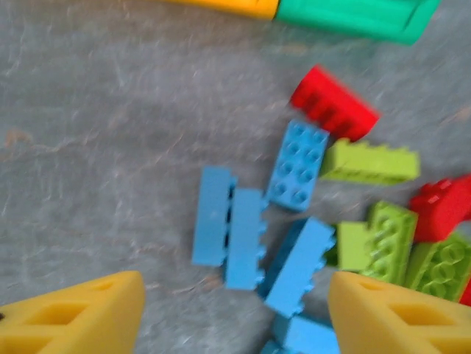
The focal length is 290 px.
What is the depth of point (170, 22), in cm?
25.0
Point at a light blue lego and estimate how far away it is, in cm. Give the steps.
Position in the image: (296, 169)
Opposite edges: (284, 206), (311, 125)
Apparent span = √((311 − 284)² + (206 − 125)²) = 85 px
Real span ≈ 6.6 cm
Depth = focal length × real span ÷ apparent span = 290 × 6.6 ÷ 85 = 22.5 cm
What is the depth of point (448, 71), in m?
0.271
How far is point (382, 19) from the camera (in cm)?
22.9
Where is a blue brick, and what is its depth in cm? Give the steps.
Position in the image: (218, 184)
Opposite edges: (207, 265), (220, 167)
Apparent span = √((220 − 207)² + (265 − 167)²) = 99 px
Real span ≈ 6.3 cm
Depth = focal length × real span ÷ apparent span = 290 × 6.3 ÷ 99 = 18.5 cm
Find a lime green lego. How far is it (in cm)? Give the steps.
Position in the image: (358, 162)
Opposite edges: (324, 157), (419, 167)
Apparent span = √((419 − 324)² + (167 − 157)²) = 96 px
Real span ≈ 6.8 cm
Depth = focal length × real span ÷ apparent span = 290 × 6.8 ÷ 96 = 20.5 cm
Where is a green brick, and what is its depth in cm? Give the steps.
Position in the image: (401, 21)
Opposite edges: (286, 21), (428, 21)
Apparent span = 428 − 286 = 142 px
Real span ≈ 11.3 cm
Depth = focal length × real span ÷ apparent span = 290 × 11.3 ÷ 142 = 23.1 cm
